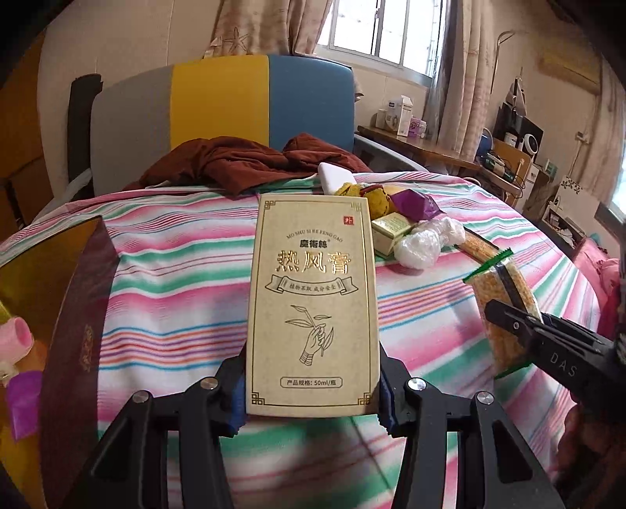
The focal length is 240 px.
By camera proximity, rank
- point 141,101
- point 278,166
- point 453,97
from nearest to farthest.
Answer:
point 278,166 < point 141,101 < point 453,97

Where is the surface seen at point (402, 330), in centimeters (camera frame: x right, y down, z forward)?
(7.1, 4.4, 17.3)

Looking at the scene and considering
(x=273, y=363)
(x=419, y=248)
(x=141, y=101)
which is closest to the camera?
(x=273, y=363)

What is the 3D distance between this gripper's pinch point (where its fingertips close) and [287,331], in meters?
0.04

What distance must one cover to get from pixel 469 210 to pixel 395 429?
20.10 inches

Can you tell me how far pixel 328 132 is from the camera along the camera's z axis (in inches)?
34.31

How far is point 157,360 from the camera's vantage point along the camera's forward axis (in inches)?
5.05

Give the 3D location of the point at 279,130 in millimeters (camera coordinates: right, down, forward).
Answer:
(-123, -554, 804)

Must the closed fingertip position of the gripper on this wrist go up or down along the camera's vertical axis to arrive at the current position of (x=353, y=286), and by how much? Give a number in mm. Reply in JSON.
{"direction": "up", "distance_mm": 29}

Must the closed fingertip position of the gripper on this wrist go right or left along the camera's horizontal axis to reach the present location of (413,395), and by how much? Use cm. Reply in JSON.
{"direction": "right", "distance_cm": 3.6}

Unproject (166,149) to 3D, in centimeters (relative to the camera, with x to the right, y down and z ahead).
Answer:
(-54.4, -46.6, 69.2)

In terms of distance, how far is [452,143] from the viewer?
121.3cm

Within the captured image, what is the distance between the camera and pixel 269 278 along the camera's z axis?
0.10 metres

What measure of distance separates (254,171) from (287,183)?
57 mm

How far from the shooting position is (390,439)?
0.11 m

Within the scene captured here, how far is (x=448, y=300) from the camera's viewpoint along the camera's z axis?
0.20m

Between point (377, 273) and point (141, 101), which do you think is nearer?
point (377, 273)

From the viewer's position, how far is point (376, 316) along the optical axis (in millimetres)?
93

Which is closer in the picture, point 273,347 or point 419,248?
point 273,347

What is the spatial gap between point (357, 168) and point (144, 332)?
2.025 feet

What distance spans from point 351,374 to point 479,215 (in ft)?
1.66

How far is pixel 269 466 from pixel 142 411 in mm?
73

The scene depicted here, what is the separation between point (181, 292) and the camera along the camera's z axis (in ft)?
0.58

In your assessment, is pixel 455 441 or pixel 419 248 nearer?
pixel 455 441

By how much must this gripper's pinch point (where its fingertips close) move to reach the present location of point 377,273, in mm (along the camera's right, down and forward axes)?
(65, -35, 96)

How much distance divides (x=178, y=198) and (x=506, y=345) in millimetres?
439

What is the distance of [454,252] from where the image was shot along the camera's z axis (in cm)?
28.0
